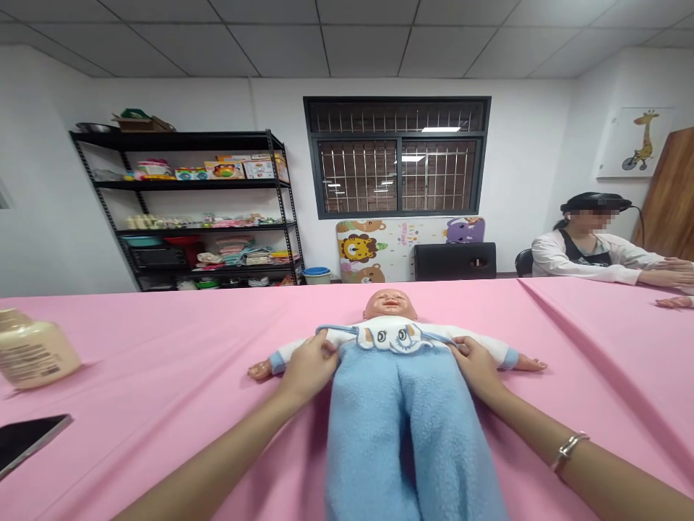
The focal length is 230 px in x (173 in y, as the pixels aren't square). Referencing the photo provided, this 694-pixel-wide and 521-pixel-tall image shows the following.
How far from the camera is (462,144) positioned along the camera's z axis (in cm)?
221.7

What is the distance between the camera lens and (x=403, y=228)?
2329 millimetres

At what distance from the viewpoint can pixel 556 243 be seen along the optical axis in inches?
40.61

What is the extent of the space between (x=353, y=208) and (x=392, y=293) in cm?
211.8

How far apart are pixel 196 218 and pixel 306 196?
3.671 feet

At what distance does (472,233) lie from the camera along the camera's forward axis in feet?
7.797

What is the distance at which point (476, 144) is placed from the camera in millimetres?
2112

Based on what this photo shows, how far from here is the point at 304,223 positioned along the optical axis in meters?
2.445

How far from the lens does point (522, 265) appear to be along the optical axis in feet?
4.018

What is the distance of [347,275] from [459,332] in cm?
208.0

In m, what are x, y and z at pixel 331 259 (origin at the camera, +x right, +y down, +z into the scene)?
(-0.155, -0.019, 2.446)

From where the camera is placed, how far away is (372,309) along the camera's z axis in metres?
0.467

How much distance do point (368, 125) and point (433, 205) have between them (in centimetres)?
121.5

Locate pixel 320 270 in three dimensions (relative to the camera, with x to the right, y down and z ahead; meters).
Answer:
(-0.265, 0.142, 2.385)

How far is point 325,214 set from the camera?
2360mm

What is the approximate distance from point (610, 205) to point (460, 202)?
1623 millimetres

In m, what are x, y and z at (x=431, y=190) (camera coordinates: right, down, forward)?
(0.950, -1.050, 2.497)
